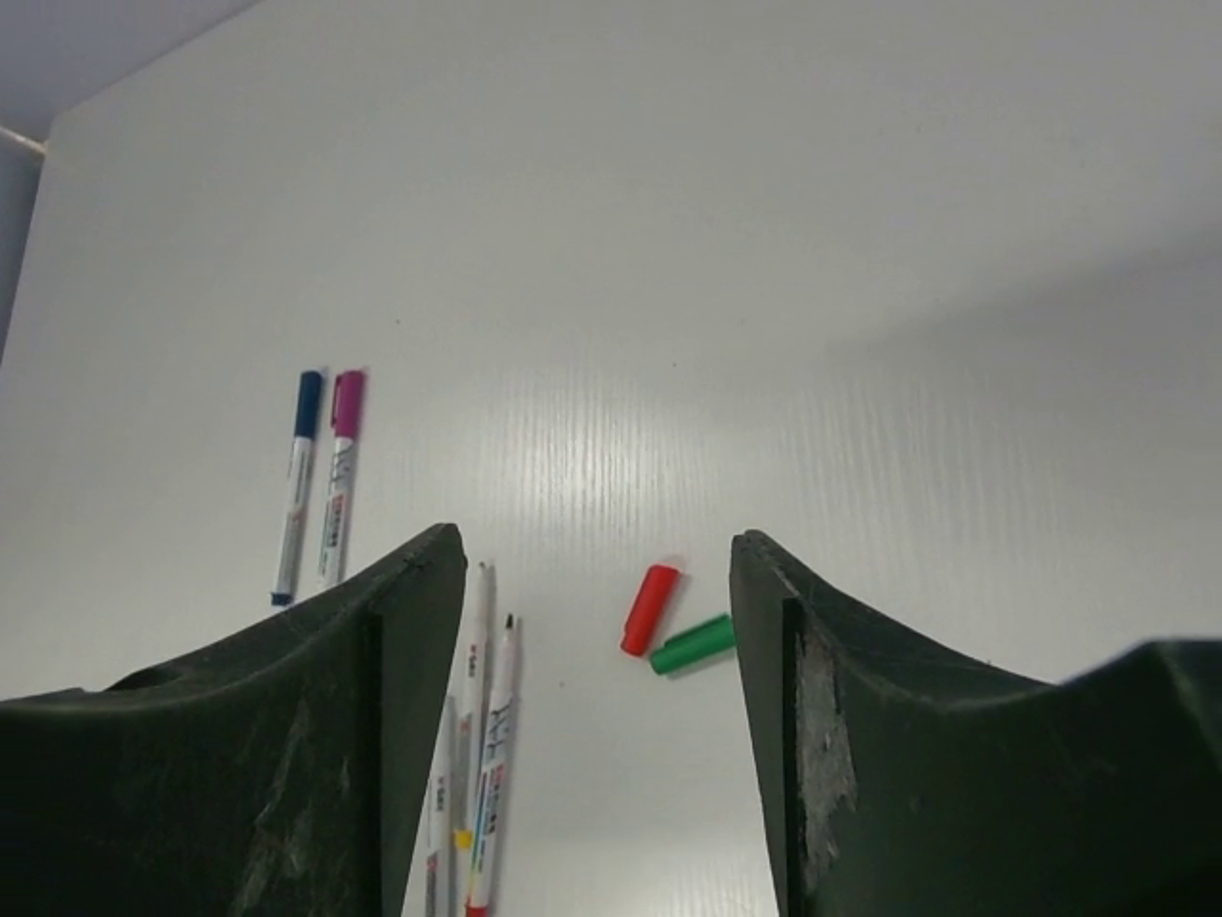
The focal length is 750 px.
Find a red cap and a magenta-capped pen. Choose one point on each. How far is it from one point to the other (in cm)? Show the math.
Red cap: pixel (659, 577), depth ≈ 32.4 cm
Magenta-capped pen: pixel (350, 383), depth ≈ 44.1 cm
Offset in the image plane ≈ 20.1 cm
Depth offset = 44.1 - 32.4 = 11.7 cm
Straight-line distance = √(offset in the image plane² + depth offset²) = √(20.1² + 11.7²) = 23.3 cm
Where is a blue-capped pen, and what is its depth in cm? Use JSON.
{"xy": [312, 381], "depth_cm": 45.6}
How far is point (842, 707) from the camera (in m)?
0.07
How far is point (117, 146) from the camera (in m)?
0.65
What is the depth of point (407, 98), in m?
0.49
